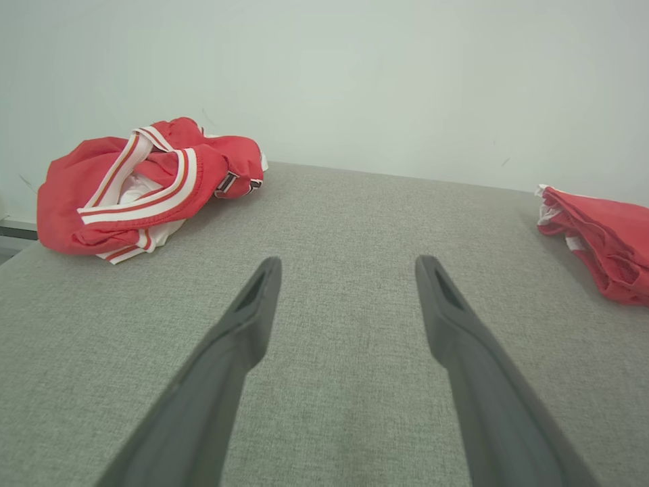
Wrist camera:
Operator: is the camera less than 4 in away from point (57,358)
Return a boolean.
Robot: False
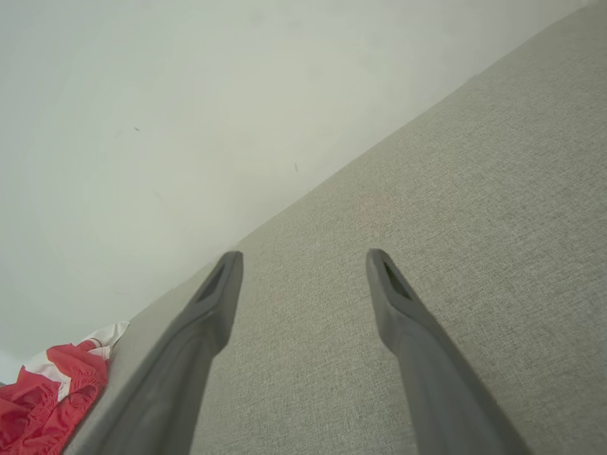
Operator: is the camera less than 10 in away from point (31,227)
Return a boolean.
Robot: False
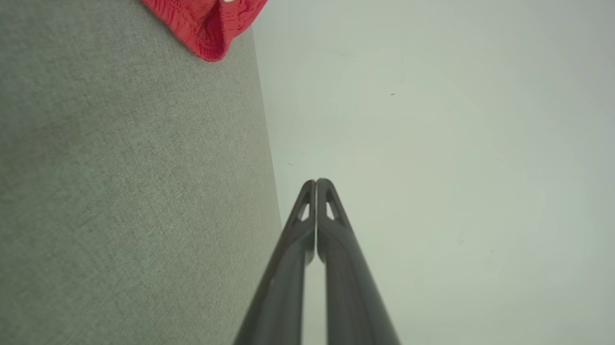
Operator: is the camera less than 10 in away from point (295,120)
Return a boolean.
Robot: False
